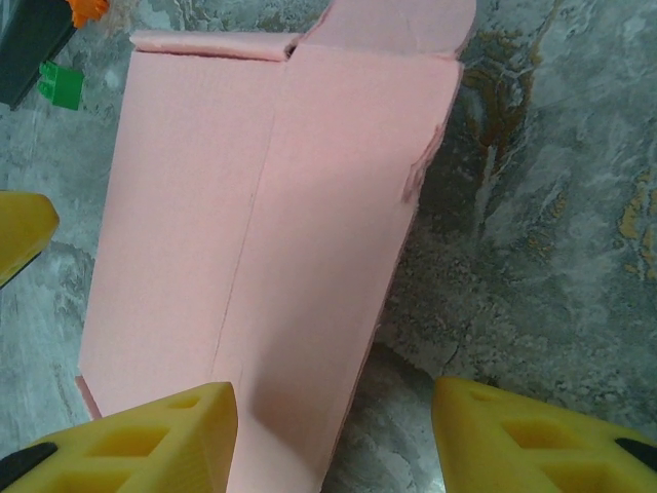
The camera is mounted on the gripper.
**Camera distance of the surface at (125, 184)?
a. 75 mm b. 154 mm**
b

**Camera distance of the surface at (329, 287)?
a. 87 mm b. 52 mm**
a

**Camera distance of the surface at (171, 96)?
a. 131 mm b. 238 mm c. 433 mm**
a

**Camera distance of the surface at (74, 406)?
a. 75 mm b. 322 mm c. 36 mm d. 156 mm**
b

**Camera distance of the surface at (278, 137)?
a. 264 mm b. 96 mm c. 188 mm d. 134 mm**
b

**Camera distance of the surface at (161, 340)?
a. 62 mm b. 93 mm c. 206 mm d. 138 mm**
d

